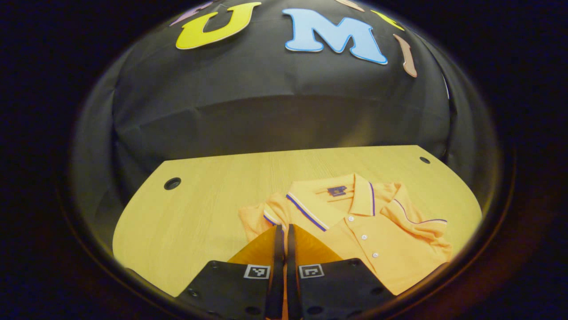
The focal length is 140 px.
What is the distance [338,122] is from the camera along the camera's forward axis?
1.339 feet

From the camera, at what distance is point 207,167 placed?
34.7 centimetres

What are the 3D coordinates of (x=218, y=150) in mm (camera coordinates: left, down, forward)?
(217, -50, 429)

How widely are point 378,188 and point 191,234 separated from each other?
368mm

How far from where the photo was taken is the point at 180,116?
347 mm

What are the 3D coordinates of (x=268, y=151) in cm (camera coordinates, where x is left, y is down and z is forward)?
(5.0, -4.3, 44.5)

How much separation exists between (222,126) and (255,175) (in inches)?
8.33

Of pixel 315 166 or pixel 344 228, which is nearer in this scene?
pixel 344 228

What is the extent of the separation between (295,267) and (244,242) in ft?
0.45

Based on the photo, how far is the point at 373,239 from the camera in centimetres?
15.1

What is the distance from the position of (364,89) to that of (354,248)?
476 millimetres

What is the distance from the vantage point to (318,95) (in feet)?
1.16

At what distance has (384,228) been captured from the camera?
0.534ft

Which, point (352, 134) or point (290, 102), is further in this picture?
point (352, 134)

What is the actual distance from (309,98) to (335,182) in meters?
0.27

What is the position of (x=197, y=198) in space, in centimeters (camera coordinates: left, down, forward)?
(18.0, 8.1, 24.7)

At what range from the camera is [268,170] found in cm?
33.7

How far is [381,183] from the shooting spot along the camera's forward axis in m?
0.26

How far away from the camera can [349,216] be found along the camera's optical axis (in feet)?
0.64

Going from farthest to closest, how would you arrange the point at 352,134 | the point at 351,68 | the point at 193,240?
the point at 352,134, the point at 351,68, the point at 193,240

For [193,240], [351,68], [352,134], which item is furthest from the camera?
[352,134]

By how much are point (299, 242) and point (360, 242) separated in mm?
124

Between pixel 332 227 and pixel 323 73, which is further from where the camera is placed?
pixel 323 73
